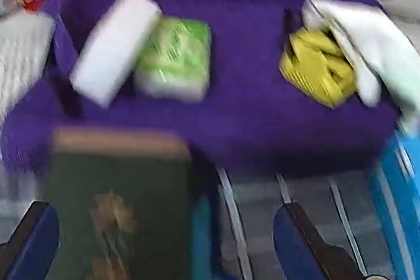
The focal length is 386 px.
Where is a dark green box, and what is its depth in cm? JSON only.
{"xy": [119, 251], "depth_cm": 17.2}
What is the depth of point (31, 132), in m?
0.219
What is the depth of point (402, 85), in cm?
26.5
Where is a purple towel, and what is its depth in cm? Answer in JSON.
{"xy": [235, 106], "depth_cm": 30.4}
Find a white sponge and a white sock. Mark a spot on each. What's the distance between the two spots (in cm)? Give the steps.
White sponge: at (113, 47), depth ≈ 25.5 cm
White sock: at (380, 44), depth ≈ 27.3 cm
Difference across the image ≈ 20.8 cm
Depth difference = 27.3 - 25.5 = 1.8 cm
Distance = √(difference across the image² + depth difference²) = √(20.8² + 1.8²) = 20.9 cm
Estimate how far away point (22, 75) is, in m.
0.316
